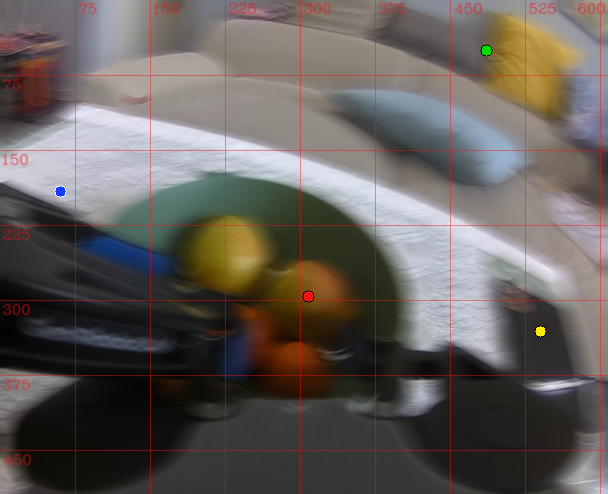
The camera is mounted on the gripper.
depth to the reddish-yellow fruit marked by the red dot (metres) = 0.19
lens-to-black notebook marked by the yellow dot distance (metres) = 0.26
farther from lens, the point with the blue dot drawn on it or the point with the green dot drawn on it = point with the green dot drawn on it
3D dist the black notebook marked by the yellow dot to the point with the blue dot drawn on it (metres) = 0.64
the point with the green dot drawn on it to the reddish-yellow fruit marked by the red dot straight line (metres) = 1.32
